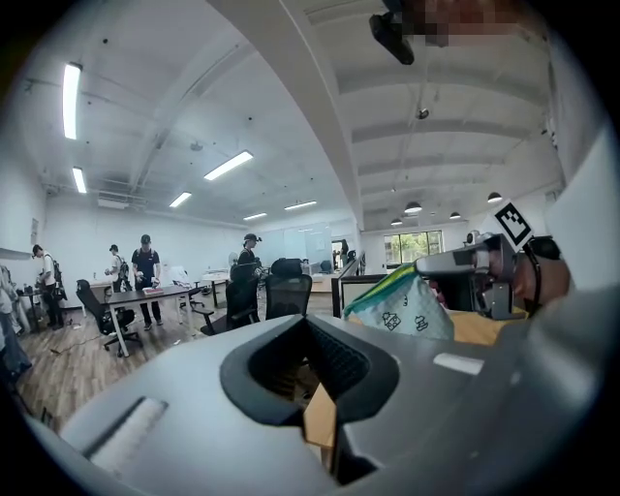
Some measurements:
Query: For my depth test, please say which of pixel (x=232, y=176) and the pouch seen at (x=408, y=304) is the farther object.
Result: I'd go with pixel (x=232, y=176).
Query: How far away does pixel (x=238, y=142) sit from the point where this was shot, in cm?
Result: 270.5cm from the camera.
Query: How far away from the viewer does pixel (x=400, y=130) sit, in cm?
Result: I'd say 253.4cm.
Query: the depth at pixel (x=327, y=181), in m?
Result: It's about 5.087m away.
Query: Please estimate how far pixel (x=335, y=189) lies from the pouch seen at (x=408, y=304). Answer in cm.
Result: Just about 602.6cm.
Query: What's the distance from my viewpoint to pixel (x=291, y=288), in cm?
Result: Close to 140.4cm.
